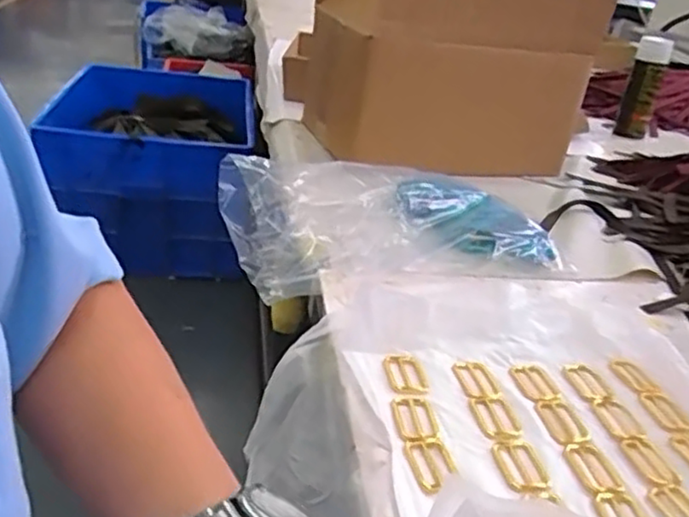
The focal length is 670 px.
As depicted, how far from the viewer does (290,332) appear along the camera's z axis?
123.9cm

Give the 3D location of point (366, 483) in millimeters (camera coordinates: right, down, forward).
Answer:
(14, 148, 445)

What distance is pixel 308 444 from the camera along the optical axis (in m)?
0.531

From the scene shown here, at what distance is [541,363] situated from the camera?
1.934 ft

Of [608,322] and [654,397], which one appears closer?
[654,397]

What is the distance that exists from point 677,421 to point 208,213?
5.562ft

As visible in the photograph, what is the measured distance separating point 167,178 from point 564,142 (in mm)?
1282

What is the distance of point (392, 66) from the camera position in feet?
4.266

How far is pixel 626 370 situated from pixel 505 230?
0.221 m

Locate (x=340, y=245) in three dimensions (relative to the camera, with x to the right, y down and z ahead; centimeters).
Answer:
(-0.4, -1.5, 77.2)

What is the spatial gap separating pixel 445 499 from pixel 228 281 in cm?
178.8

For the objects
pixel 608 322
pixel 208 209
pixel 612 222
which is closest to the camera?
pixel 608 322

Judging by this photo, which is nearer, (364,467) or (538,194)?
(364,467)

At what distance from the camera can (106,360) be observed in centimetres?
35.4

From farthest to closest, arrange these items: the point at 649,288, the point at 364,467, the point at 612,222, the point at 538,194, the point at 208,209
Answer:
the point at 208,209 → the point at 538,194 → the point at 612,222 → the point at 649,288 → the point at 364,467

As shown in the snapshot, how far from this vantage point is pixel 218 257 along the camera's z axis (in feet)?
6.895

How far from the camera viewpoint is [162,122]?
2540 millimetres

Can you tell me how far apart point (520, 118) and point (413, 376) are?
2.407 feet

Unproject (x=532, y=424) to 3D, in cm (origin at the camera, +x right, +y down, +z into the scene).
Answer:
(14.4, 12.7, 51.5)

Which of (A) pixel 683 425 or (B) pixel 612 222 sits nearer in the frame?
(A) pixel 683 425

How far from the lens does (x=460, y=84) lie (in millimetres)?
1205

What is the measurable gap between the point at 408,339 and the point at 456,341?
45 millimetres

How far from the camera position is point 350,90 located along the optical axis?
0.983 meters
